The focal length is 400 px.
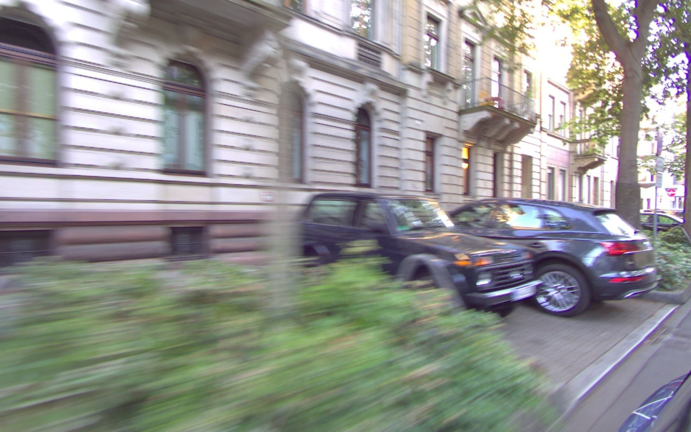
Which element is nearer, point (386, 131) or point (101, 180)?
point (101, 180)

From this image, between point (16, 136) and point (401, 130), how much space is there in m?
9.33

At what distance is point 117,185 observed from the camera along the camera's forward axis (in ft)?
21.8

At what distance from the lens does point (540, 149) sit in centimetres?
1912

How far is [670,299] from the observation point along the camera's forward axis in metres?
7.07

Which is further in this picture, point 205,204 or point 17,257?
point 205,204

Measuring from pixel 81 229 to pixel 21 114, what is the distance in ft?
6.41

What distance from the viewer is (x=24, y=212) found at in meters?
5.76

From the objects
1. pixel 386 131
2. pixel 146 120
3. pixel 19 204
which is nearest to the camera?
pixel 19 204

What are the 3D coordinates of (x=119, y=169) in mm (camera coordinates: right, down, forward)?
(-3908, -768, 6695)

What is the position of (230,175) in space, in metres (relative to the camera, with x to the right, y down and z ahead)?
(-2.40, -0.81, 8.20)

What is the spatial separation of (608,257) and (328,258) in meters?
3.77

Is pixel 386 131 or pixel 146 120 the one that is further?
pixel 386 131

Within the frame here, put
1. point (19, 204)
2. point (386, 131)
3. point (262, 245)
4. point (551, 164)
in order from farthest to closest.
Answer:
point (551, 164) > point (386, 131) > point (262, 245) > point (19, 204)

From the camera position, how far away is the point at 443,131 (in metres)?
13.4

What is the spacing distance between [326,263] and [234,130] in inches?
152

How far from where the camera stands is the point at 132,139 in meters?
6.80

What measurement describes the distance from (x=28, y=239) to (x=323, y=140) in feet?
20.6

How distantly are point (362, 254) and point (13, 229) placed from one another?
5307 millimetres

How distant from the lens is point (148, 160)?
23.0 feet

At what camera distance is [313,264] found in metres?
6.13

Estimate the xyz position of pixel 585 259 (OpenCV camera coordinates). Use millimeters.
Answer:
(3286, 575, 5620)

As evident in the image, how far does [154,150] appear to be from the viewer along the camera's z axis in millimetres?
7055
